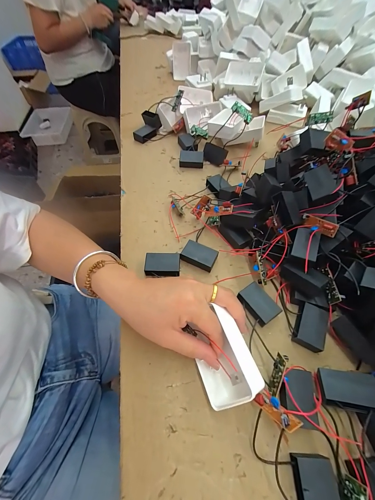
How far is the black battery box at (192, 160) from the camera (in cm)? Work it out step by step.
Opposite edges: (179, 159), (203, 159)
Actual span ≈ 4.9 cm
Span in pixels = 203 − 179 = 24 px
Focal length ≈ 210 px
Depth = focal length × actual span / span in pixels = 210 × 4.9 / 24 = 42.9 cm
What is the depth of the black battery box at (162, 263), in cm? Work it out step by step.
Opposite edges: (144, 264), (180, 264)
Actual span ≈ 5.0 cm
Span in pixels = 180 − 144 = 36 px
Depth = focal length × actual span / span in pixels = 210 × 5.0 / 36 = 29.2 cm
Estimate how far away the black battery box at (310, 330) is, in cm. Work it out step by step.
Opposite edges: (317, 306), (305, 348)
Actual span ≈ 5.2 cm
Span in pixels = √((317 − 305)² + (348 − 306)²) = 44 px
Depth = focal length × actual span / span in pixels = 210 × 5.2 / 44 = 24.8 cm
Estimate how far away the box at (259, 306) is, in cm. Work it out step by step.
Opposite edges: (245, 287), (272, 319)
Actual span ≈ 5.3 cm
Span in pixels = √((272 − 245)² + (319 − 287)²) = 42 px
Depth = focal length × actual span / span in pixels = 210 × 5.3 / 42 = 26.5 cm
